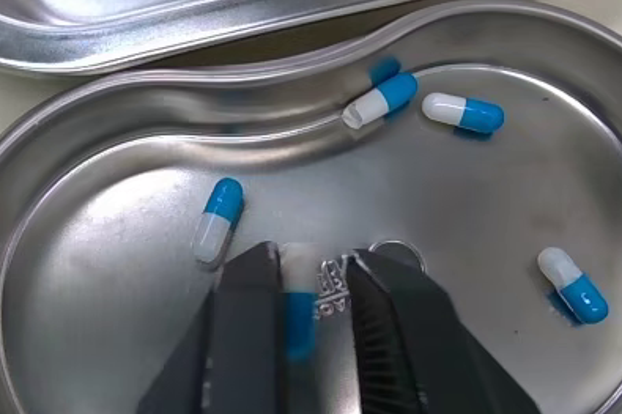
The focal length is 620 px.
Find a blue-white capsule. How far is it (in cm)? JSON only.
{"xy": [224, 208], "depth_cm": 15.0}
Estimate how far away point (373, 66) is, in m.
0.151
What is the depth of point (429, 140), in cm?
16.1
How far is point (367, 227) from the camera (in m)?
0.155
